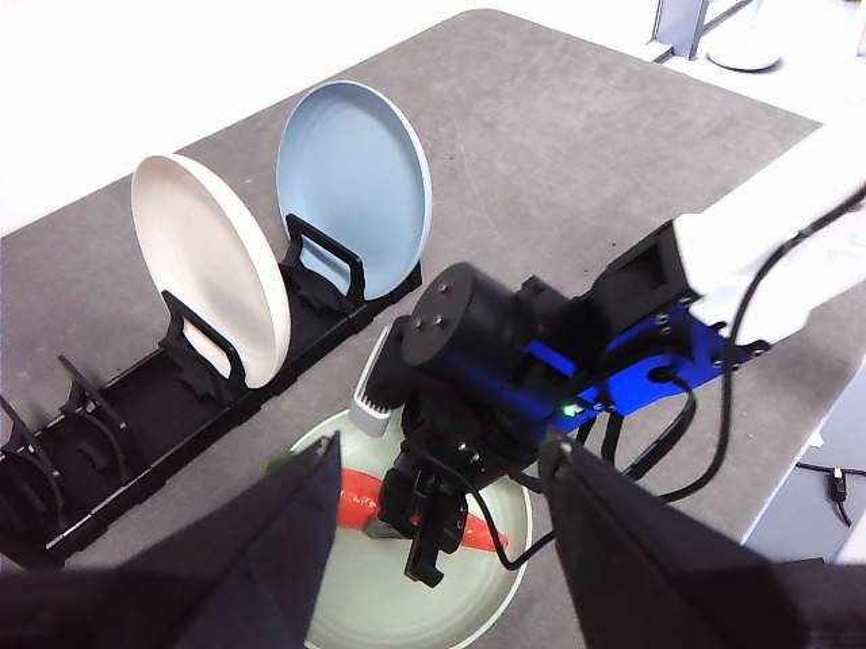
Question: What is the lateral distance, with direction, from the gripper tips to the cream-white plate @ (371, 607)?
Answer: left: 4.9 cm

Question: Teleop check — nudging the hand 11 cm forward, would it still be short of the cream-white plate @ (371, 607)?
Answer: yep

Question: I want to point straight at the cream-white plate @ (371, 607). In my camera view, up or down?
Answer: down

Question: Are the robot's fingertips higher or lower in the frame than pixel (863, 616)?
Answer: higher

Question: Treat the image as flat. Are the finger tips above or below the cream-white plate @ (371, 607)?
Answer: above

